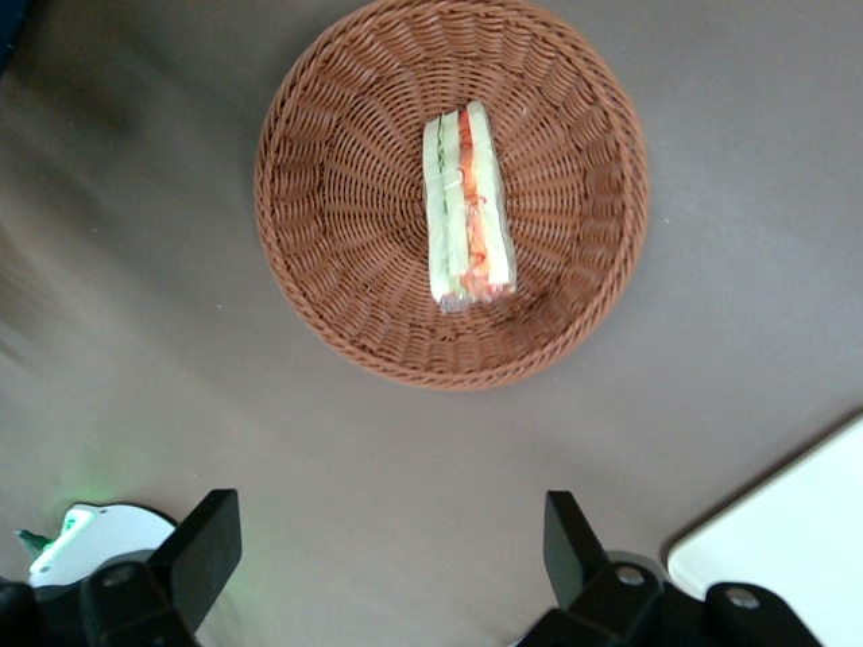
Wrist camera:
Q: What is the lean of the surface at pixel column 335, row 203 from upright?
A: around 83 deg
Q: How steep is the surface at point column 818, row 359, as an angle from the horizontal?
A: around 0 deg
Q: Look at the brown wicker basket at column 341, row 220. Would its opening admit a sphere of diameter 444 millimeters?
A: no
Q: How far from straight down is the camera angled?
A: around 22 deg
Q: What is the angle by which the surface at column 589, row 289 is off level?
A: around 66 deg
